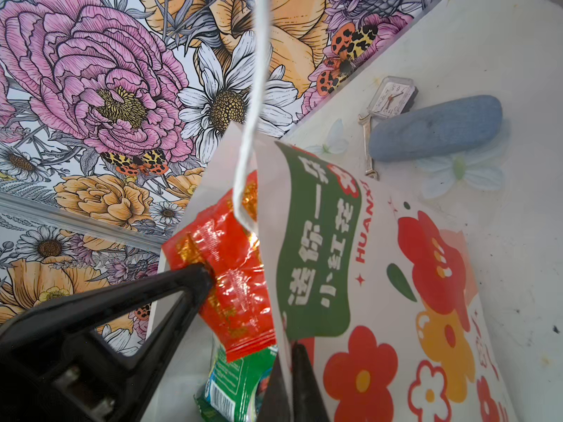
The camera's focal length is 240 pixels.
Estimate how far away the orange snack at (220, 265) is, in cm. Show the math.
Real span ≈ 8.3 cm
Opposite edges: (195, 218), (265, 347)
Span in the image = sqrt((265 - 195)^2 + (347 - 218)^2) = 147 px
Distance from the camera = focal length * real span / span in the image = 240 * 8.3 / 147 = 13.6 cm
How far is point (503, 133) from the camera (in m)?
0.283
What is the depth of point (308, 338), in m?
0.094
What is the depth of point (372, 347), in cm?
11.3
